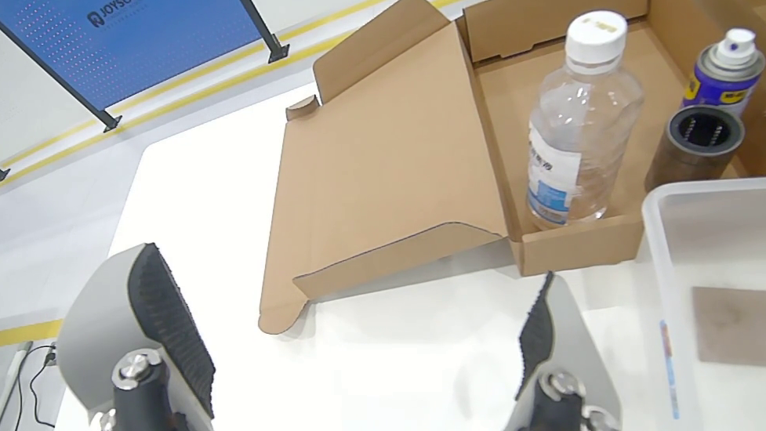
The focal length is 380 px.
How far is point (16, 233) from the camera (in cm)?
241.5
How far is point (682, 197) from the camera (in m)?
0.224
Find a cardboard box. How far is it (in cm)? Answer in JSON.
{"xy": [408, 169], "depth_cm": 38.0}
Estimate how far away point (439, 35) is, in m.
0.437
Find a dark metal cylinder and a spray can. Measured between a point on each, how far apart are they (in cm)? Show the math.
Dark metal cylinder: at (700, 140), depth ≈ 27.4 cm
Spray can: at (727, 68), depth ≈ 24.9 cm
Gap across the image ≈ 4.6 cm
Depth gap = 27.4 − 24.9 = 2.5 cm
Total distance = √(gap across the image² + depth gap²) = √(4.6² + 2.5²) = 5.2 cm
